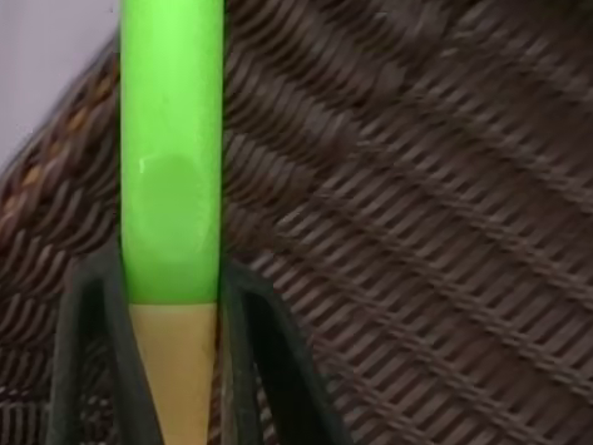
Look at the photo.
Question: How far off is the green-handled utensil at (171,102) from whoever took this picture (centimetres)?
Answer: 10.9 cm.

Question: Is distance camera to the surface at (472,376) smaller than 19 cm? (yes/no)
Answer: No.

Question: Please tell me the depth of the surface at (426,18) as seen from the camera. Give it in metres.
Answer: 0.283 m.

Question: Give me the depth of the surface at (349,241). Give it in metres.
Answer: 0.288 m.

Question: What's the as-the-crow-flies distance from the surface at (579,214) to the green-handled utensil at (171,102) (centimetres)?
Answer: 18.8 cm.

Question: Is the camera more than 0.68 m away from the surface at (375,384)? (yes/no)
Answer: No.

